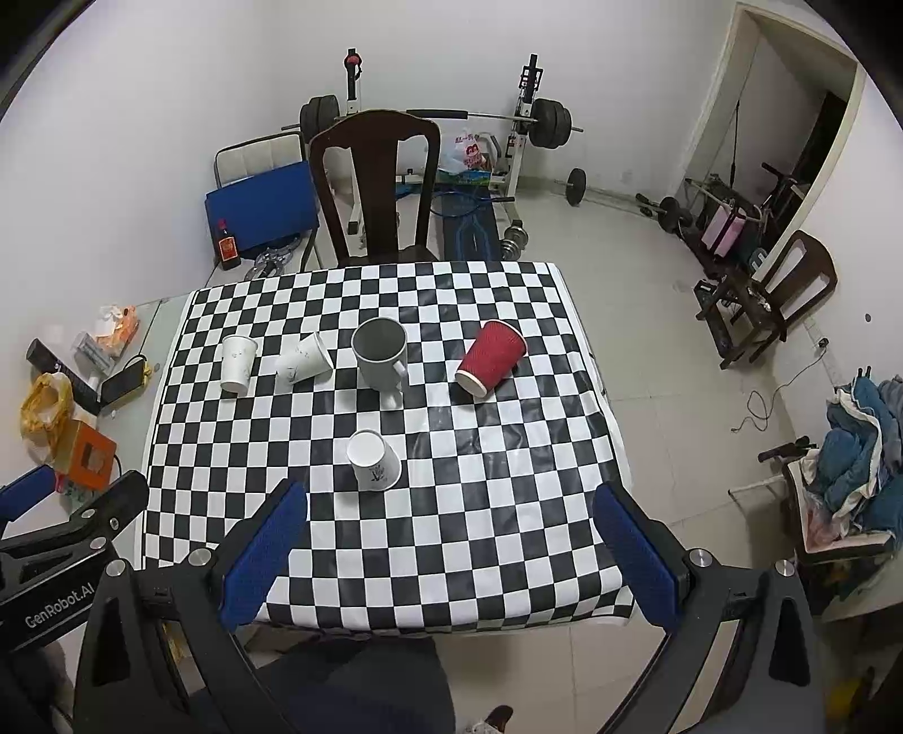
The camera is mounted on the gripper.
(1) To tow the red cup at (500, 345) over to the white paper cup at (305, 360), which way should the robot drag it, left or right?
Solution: left
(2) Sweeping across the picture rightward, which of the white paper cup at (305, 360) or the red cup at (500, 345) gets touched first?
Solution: the white paper cup
